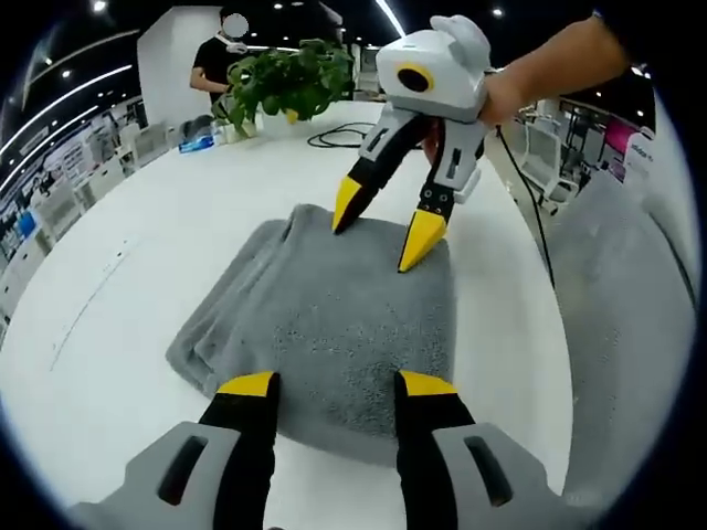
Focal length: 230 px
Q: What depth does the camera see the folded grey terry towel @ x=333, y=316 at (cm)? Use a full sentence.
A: The depth of the folded grey terry towel @ x=333, y=316 is 14.2 centimetres.
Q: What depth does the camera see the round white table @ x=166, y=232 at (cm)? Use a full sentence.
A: The depth of the round white table @ x=166, y=232 is 27.2 centimetres.
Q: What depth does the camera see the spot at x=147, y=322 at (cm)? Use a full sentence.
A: The depth of the spot at x=147, y=322 is 16.8 centimetres.
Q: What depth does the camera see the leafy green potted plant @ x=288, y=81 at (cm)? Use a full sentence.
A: The depth of the leafy green potted plant @ x=288, y=81 is 42.3 centimetres.
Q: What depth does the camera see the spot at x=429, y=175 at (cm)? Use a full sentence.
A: The depth of the spot at x=429, y=175 is 16.0 centimetres.
